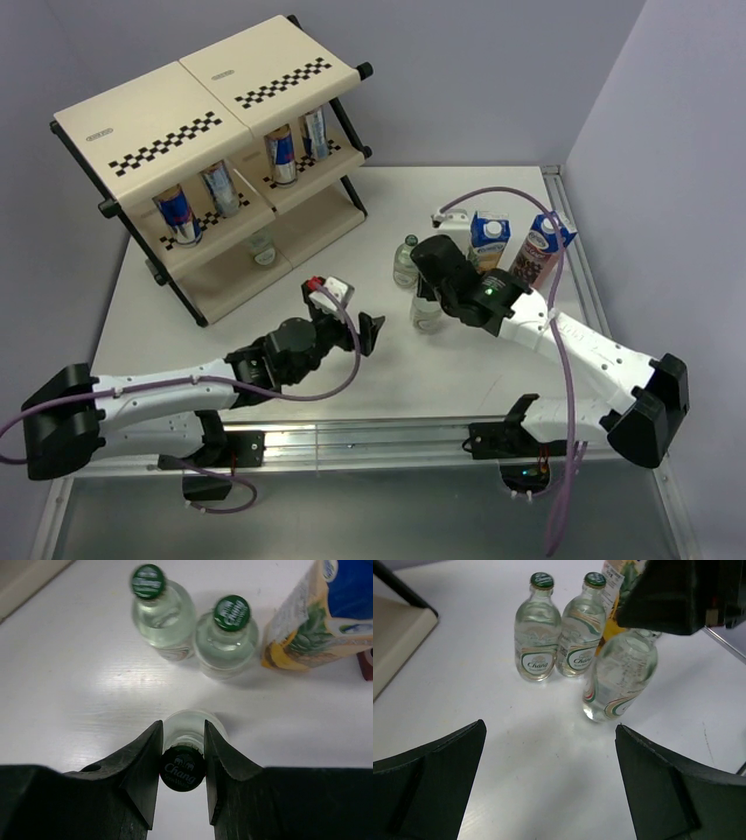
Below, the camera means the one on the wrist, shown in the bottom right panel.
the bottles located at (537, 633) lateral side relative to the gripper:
Left
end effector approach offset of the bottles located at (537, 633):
169 millimetres
